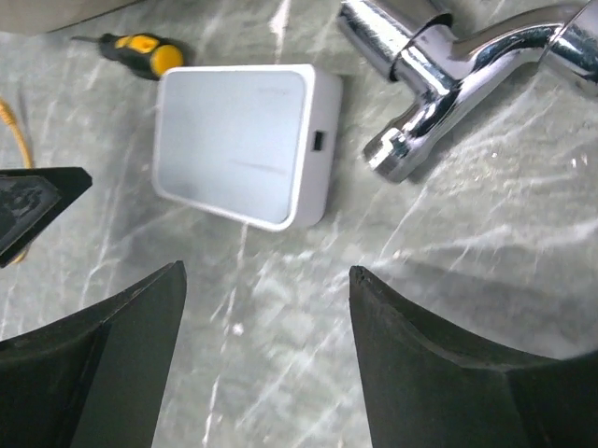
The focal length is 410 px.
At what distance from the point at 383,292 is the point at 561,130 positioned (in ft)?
0.259

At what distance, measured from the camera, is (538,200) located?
13.6 cm

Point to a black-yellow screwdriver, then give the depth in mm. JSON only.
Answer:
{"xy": [134, 52], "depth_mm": 228}

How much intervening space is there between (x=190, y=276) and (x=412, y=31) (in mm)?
183

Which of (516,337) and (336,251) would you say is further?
(336,251)

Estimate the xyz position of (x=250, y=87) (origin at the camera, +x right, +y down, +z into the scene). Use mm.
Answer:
(-22, -61, 178)

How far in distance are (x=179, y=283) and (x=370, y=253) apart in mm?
79

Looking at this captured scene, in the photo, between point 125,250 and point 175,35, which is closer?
point 175,35

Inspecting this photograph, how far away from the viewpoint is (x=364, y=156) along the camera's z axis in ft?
0.495

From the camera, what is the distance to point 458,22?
0.147 m

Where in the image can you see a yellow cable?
[20,141]

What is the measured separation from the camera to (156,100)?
10.18 inches

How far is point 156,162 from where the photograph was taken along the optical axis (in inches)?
8.87

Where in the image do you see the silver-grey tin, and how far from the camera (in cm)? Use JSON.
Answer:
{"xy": [243, 144], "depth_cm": 18.4}

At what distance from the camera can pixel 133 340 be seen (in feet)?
0.319

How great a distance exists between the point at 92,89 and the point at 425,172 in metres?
0.271

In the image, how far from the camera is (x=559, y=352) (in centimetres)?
13.6

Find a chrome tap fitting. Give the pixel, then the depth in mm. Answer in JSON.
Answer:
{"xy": [455, 57], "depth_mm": 129}

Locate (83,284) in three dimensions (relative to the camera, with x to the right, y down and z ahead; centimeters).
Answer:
(-18.5, 5.2, 33.8)

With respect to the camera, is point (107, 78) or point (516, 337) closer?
point (516, 337)

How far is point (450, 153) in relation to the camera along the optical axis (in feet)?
0.498
